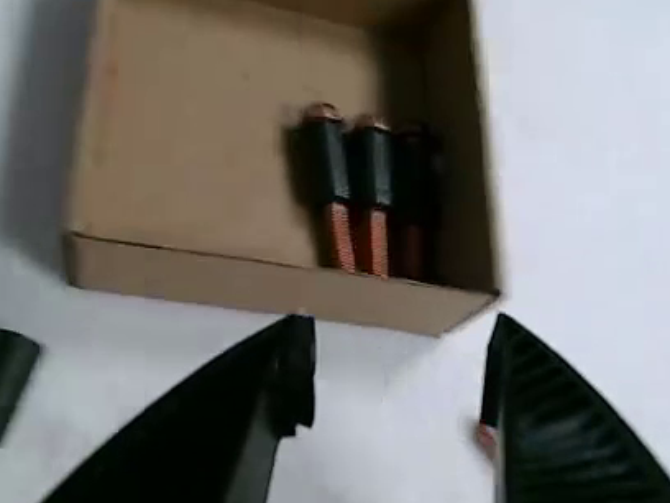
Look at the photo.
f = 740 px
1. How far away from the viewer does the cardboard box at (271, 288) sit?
Estimated at 27.8 cm.
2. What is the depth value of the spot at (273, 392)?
The camera is 11.6 cm from the spot at (273, 392).
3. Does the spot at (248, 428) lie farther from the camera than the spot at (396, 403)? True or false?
False.
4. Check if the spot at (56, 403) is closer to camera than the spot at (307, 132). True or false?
True.
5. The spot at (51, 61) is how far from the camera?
Around 31.9 cm.
